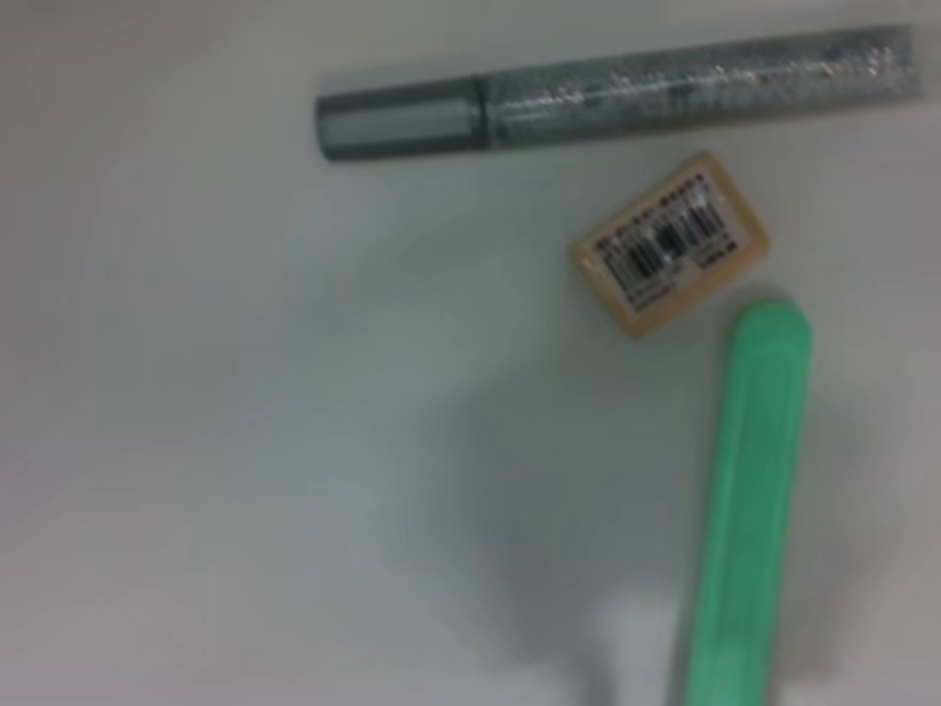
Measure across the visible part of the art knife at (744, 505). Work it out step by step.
Real size ≈ 1.5 cm
Edge pixels: (712, 501), (788, 511)
Apparent size = sqrt((788 - 712)^2 + (511 - 501)^2) = 77 px
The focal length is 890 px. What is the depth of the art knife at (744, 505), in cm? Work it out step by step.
Distance from the camera = focal length * real size / apparent size = 890 * 1.5 / 77 = 17.3 cm
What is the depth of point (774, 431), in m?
0.175
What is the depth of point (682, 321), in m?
0.180
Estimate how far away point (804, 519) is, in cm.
18.2
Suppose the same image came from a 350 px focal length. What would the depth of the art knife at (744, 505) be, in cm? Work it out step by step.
Distance from the camera = focal length * real size / apparent size = 350 * 1.5 / 77 = 6.8 cm
